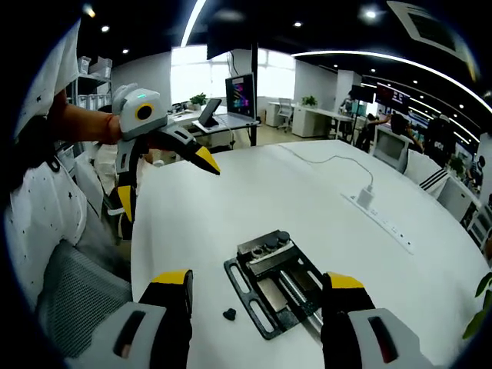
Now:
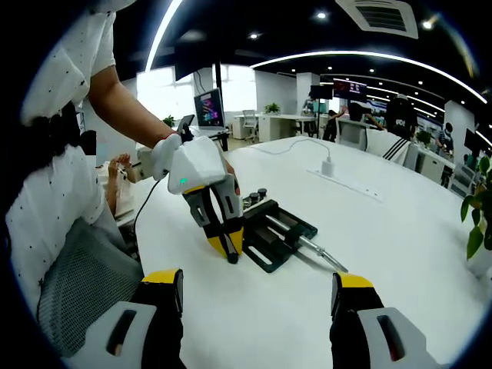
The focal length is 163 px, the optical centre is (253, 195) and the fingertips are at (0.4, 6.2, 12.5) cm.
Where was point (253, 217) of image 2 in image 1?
[263, 274]
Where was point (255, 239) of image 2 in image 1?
[260, 297]
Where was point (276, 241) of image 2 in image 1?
[282, 310]
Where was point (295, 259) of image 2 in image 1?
[301, 328]
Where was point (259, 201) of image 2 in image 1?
[276, 250]
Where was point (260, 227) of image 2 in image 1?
[269, 286]
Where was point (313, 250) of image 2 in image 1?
[319, 324]
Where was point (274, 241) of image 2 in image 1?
[280, 310]
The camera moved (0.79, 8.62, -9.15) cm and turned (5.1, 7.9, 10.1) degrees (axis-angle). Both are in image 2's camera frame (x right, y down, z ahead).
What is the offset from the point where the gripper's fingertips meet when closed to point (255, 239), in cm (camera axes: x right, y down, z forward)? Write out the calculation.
In image 1: (260, 297)
Lens distortion: too large to triangulate
Depth by eye ≈ 28.5 cm
Right of the camera ≈ 0.4 cm
Down from the camera ≈ 7.9 cm
From the fingertips = (right, down, depth) − fingertips = (0.4, 7.9, 28.5) − (0.4, 6.2, 12.5) = (0.0, 1.7, 16.0) cm
Would the fingertips close on that exact spot? no
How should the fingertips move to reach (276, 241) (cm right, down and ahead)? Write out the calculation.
In image 1: (282, 310)
Lens distortion: too large to triangulate
Depth by eye ≈ 26.3 cm
Right of the camera ≈ 3.8 cm
Down from the camera ≈ 7.7 cm
From the fingertips = (right, down, depth) − fingertips = (3.8, 7.7, 26.3) − (0.4, 6.2, 12.5) = (3.4, 1.5, 13.8) cm
Would the fingertips close on that exact spot? no
